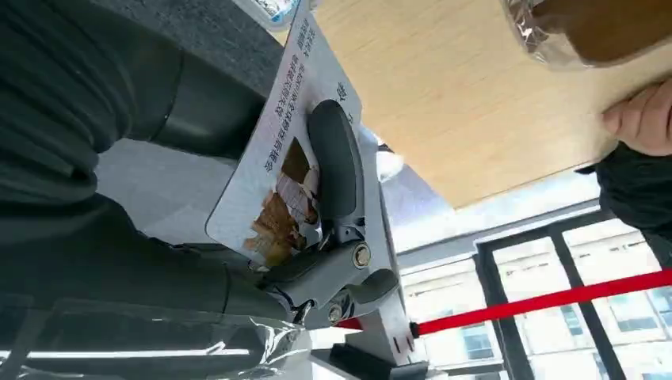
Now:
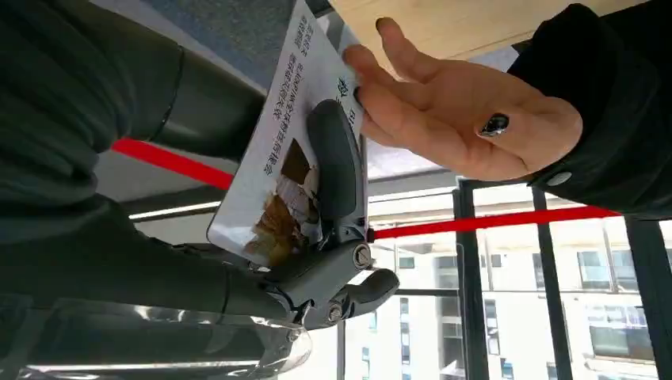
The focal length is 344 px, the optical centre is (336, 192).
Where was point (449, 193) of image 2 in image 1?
[469, 258]
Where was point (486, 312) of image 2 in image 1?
out of view
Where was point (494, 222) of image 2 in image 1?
[546, 300]
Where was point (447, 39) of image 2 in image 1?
[516, 172]
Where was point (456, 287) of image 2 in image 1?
[498, 358]
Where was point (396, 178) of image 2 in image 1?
[411, 249]
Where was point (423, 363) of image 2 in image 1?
out of view
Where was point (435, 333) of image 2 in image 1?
out of view
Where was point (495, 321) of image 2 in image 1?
out of view
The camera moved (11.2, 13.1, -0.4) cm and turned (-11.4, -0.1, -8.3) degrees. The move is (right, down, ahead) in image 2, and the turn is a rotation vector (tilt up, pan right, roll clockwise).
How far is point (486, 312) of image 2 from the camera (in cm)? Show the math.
Same point in image 1: out of view, so can't triangulate
Estimated depth ≈ 294.9 cm
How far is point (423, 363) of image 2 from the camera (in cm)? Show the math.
Same point in image 1: out of view, so can't triangulate
Estimated depth ≈ 310.2 cm
